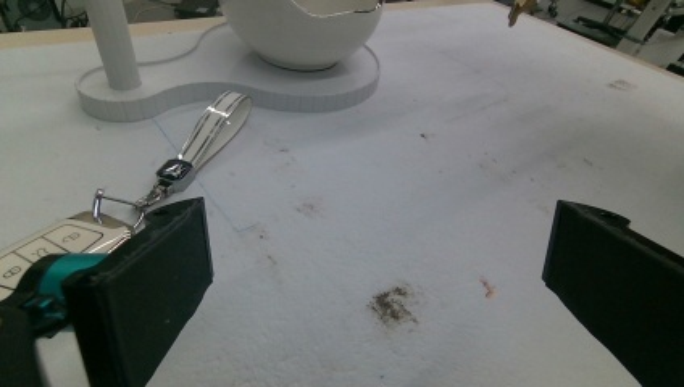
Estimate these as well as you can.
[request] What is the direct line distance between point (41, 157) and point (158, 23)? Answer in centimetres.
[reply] ~26.8 centimetres
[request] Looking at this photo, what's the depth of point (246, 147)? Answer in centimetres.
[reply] ~23.7 centimetres
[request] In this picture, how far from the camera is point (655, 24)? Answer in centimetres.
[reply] ~191.4 centimetres
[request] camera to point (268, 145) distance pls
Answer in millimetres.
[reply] ~242 millimetres
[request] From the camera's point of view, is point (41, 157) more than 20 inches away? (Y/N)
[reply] N
